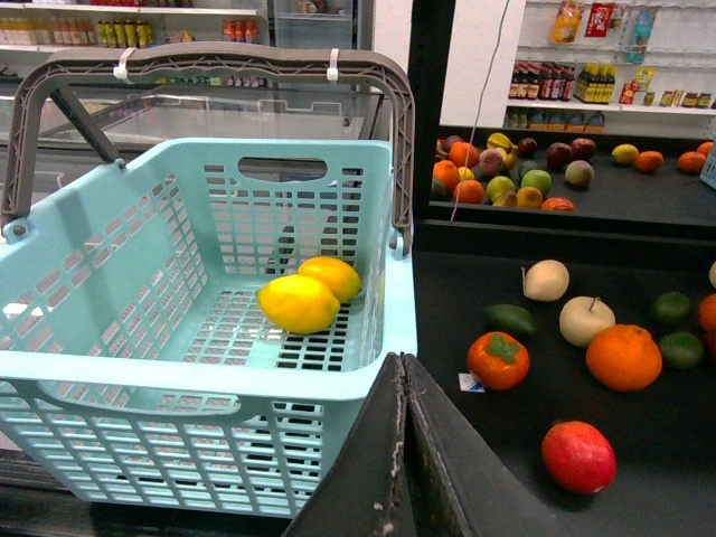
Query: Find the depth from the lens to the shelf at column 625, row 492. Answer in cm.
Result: 51.9 cm
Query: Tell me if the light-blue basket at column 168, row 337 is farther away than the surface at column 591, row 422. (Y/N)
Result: N
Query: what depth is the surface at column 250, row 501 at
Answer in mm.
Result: 312 mm
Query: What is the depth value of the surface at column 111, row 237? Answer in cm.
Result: 39.7 cm
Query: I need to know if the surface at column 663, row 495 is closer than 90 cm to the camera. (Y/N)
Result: Y
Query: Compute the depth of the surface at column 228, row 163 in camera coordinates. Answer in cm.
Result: 52.1 cm
